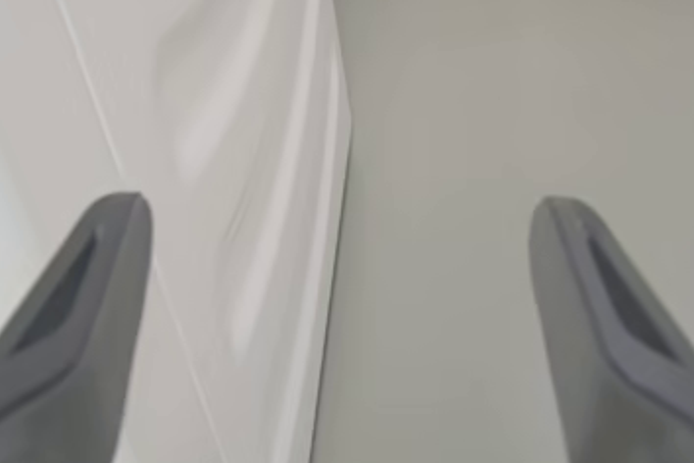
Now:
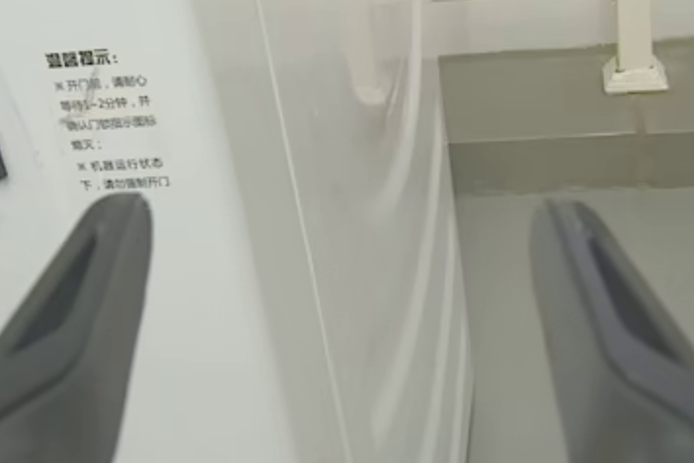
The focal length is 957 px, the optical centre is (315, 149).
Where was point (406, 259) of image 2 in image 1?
out of view
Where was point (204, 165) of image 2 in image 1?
out of view
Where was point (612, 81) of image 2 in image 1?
out of view
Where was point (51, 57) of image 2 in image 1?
out of view
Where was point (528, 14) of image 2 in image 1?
out of view
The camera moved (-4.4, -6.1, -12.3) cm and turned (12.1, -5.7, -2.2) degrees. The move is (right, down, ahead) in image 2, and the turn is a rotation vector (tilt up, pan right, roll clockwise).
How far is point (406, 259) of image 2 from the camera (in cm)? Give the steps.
Match in image 1: out of view, so can't triangulate
Depth by eye ≈ 56.9 cm
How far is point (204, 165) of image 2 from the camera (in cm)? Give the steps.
Match in image 1: out of view, so can't triangulate
Depth by eye ≈ 28.9 cm
